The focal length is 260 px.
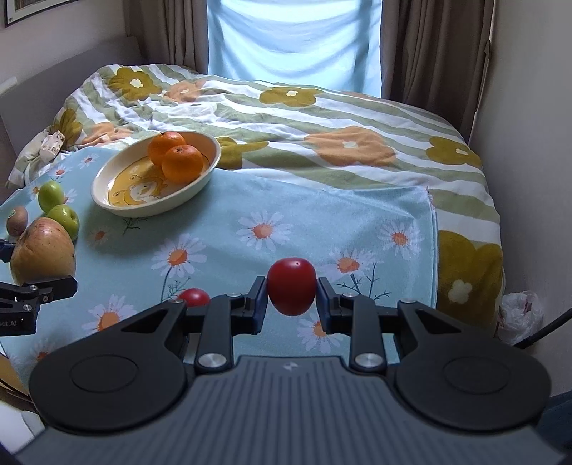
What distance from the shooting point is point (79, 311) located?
0.205 meters

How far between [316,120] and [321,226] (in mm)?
739

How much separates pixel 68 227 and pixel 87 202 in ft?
0.310

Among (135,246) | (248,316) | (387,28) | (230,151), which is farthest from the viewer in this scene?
(387,28)

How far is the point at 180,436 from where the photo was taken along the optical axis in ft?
0.106

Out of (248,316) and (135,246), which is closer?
(248,316)

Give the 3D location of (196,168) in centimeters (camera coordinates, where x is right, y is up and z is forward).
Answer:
(-12.2, 6.7, 33.3)

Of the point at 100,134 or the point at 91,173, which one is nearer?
the point at 91,173

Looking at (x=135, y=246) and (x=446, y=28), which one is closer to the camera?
(x=135, y=246)

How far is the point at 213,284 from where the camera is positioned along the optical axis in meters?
0.242

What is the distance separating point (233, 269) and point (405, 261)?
0.582 feet

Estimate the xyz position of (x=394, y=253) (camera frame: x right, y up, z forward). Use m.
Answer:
(0.113, -0.036, 0.270)

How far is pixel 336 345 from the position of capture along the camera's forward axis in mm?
199

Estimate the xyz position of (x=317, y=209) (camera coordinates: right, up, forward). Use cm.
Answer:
(3.4, 1.2, 31.8)

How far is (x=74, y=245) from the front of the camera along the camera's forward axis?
0.883ft

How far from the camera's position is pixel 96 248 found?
26.7 cm

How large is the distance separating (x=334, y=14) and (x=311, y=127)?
889 millimetres

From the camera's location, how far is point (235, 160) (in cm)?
70.7

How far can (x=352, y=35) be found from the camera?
121.1 centimetres

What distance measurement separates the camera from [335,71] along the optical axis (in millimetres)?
1382

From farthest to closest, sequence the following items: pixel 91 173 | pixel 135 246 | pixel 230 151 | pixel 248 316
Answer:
pixel 230 151 → pixel 91 173 → pixel 135 246 → pixel 248 316

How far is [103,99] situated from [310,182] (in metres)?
1.182

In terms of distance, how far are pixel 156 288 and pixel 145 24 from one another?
1.903m
